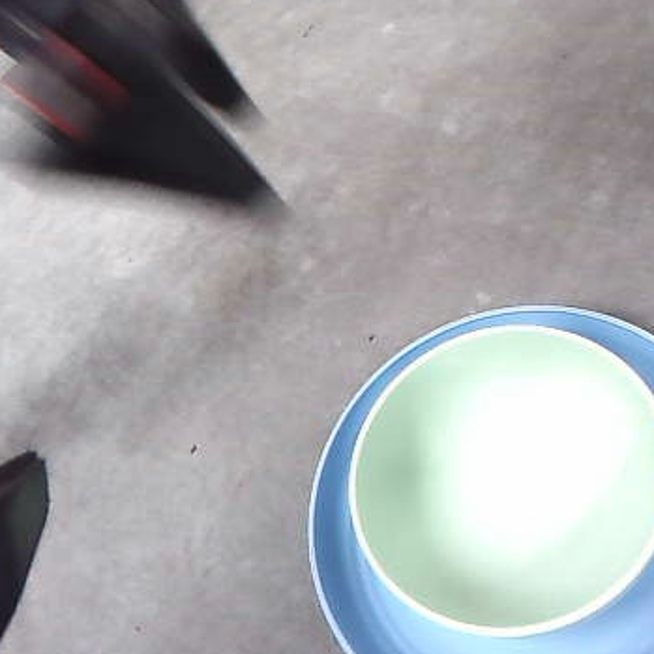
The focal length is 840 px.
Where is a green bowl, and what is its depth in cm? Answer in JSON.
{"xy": [510, 465], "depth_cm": 41.4}
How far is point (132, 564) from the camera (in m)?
0.458
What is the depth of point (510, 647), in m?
0.365
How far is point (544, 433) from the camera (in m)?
0.415
